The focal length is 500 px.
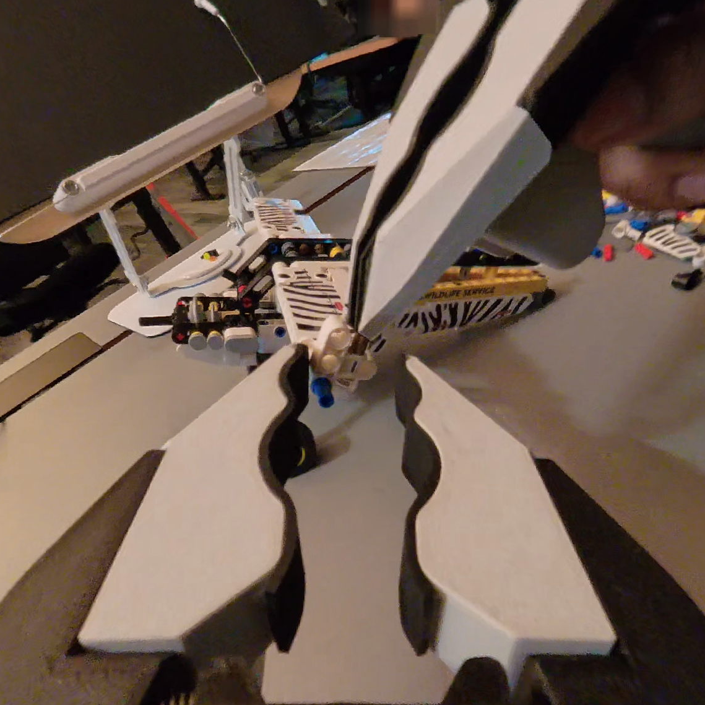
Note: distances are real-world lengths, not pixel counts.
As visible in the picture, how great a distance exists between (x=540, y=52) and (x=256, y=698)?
0.430 feet

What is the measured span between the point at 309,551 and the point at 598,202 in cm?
17.3

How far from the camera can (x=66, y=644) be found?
0.195ft

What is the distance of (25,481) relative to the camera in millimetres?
357

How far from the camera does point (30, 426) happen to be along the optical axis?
16.96 inches

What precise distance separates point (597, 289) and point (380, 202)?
20.0 centimetres

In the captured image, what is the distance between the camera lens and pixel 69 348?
56.1 centimetres

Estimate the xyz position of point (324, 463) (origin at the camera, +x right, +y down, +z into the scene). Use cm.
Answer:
(-1.5, 6.1, 25.8)

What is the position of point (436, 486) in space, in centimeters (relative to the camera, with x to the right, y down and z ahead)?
(1.5, 2.5, 8.6)

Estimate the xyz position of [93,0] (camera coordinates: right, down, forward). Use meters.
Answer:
(-0.210, -0.279, 0.443)

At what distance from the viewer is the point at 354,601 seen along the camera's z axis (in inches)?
7.34

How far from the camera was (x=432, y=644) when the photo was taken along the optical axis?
72 millimetres

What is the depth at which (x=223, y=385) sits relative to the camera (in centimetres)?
36.4

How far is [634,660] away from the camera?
5.7 centimetres

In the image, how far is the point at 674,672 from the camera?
5.5cm
